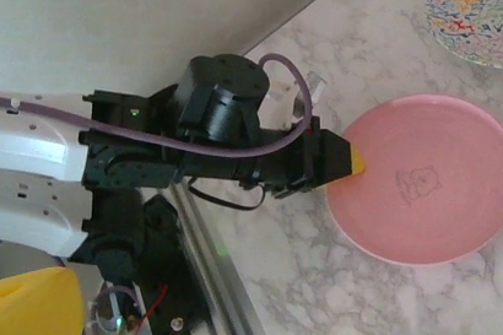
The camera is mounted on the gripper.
> Is the pink plate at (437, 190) inside 30 cm of the manipulator's finger tips?
nope
